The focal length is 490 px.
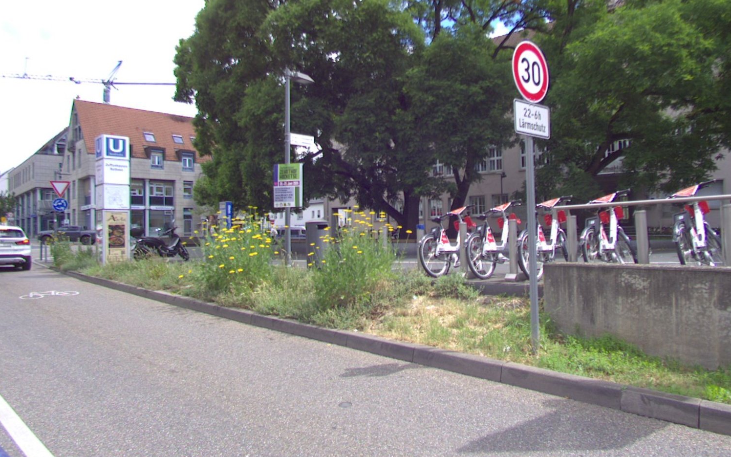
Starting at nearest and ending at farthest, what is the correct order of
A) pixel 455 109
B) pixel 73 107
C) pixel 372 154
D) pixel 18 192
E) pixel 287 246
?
pixel 287 246
pixel 455 109
pixel 372 154
pixel 73 107
pixel 18 192

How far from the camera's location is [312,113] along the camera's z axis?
17267mm

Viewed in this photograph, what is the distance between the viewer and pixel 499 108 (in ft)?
55.2

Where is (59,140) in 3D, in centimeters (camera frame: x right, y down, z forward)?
(-4312, -1222, 7006)

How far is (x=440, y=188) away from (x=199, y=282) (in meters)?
8.86

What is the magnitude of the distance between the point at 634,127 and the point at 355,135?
8.53 m

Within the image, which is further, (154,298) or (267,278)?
(154,298)

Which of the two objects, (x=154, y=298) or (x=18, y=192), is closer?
(x=154, y=298)

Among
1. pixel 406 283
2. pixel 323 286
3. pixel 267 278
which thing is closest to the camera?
pixel 406 283

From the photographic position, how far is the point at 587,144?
1852 centimetres

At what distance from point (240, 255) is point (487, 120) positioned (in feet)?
33.6

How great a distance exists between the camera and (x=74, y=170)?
6058 centimetres

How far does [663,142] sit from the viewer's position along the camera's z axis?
639 inches

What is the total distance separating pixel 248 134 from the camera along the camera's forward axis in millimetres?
18311

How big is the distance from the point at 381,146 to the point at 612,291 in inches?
472

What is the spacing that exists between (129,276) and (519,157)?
97.0 ft

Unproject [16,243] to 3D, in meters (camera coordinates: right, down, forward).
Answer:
(-11.89, 0.48, 17.04)

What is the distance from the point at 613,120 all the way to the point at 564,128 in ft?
24.6

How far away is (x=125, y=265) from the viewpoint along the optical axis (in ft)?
41.2

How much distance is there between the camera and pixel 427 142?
16028mm

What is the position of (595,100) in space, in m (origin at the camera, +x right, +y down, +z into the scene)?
(7.45, -4.04, 15.44)

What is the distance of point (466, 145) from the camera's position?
15921 millimetres

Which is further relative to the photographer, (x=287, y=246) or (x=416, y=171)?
(x=416, y=171)
